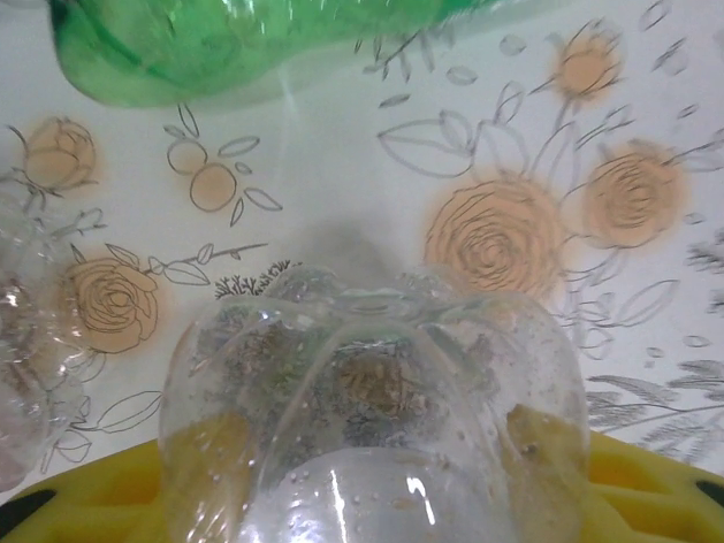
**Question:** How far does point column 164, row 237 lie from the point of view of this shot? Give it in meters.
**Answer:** approx. 0.118 meters

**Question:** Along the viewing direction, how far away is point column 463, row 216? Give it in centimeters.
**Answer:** approx. 12.3 centimeters

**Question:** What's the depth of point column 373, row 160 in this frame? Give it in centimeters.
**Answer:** approx. 11.9 centimeters

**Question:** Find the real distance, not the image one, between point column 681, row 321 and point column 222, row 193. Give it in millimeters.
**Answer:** approx. 137 millimeters

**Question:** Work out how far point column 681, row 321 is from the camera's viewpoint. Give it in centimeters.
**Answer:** approx. 13.1 centimeters

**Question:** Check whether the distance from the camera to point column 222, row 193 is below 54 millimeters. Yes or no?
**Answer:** no

